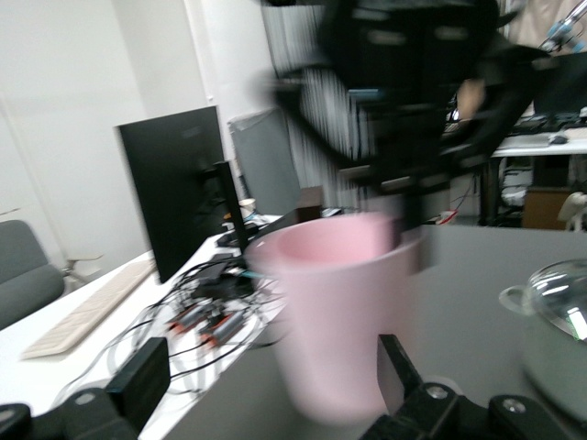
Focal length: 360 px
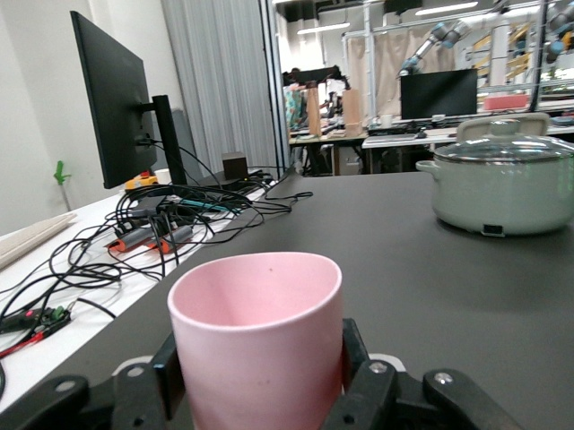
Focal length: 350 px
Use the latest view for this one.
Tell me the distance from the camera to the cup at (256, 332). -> The camera is 0.10 m from the cup at (256, 332).
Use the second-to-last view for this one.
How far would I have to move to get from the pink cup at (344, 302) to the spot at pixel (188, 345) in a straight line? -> Somewhere around 0.67 m.
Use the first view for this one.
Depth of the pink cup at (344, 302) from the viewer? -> Estimated at 0.18 m.
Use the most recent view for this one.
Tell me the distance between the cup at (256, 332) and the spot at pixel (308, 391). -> About 0.03 m apart.
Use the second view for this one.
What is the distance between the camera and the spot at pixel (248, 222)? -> Somewhere near 0.85 m.
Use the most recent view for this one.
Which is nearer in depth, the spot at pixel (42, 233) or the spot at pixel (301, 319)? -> That's the spot at pixel (301, 319).
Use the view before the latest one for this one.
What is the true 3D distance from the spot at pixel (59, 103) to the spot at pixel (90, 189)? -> Somewhere around 0.52 m.
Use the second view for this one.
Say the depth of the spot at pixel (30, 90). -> The camera is 2.18 m from the spot at pixel (30, 90).
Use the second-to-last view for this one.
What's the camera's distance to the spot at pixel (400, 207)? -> I'd estimate 0.20 m.
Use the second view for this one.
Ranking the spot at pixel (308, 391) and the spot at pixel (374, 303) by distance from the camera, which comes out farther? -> The spot at pixel (374, 303).
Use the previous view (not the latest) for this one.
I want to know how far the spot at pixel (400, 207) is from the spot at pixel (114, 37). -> The distance is about 2.67 m.
